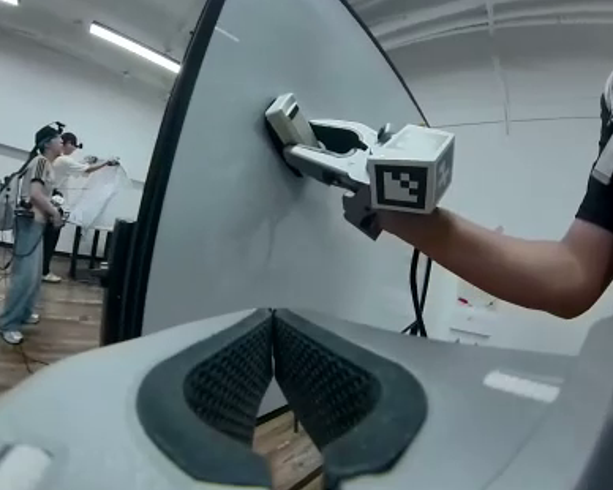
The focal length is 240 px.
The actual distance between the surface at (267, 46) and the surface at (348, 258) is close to 42.3 centimetres.
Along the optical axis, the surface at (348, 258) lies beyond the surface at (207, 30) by 31.9 centimetres.
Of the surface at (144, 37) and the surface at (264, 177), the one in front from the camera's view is the surface at (264, 177).
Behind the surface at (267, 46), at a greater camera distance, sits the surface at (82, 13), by 102.7 centimetres.
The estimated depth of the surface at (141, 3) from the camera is 149.1 centimetres.
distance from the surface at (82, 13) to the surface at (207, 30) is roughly 387.5 centimetres
